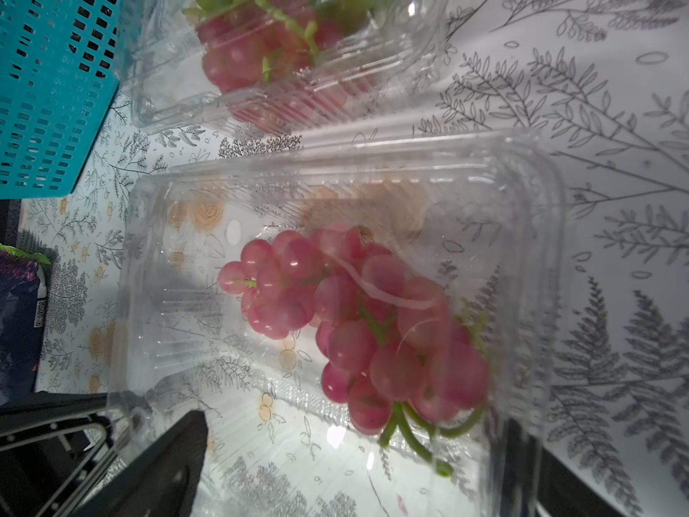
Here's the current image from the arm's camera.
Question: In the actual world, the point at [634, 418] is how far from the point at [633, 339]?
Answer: roughly 1.0 inches

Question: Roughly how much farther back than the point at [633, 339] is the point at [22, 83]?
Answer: roughly 5.9 inches

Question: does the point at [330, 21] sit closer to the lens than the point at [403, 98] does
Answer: yes

